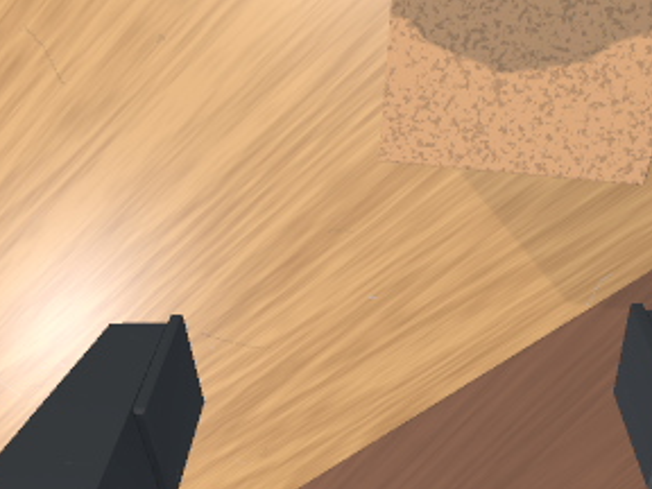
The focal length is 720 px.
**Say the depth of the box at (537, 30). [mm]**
~171 millimeters

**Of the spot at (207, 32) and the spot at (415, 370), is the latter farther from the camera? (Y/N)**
Y

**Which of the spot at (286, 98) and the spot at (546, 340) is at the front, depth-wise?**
The spot at (286, 98)

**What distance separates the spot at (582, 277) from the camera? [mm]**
~276 millimeters

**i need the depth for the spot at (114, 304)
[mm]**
~309 millimeters

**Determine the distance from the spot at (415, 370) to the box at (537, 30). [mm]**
~177 millimeters

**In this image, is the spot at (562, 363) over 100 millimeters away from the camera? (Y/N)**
Y

